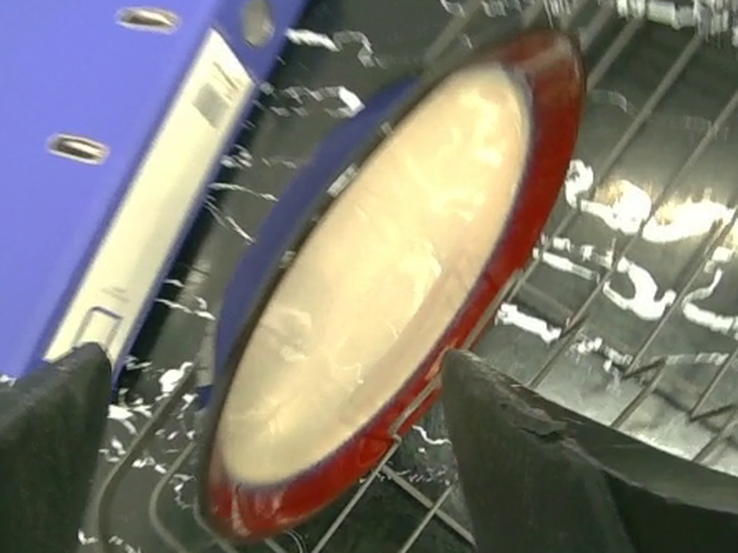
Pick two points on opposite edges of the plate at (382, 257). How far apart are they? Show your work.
Real size ≈ 16.9 cm
Edges: (210, 523), (533, 32)
Size in pixels = √((533 - 210)² + (523 - 32)²) = 588 px
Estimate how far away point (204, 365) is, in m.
0.357
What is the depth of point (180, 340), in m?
0.365
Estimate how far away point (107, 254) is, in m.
0.320
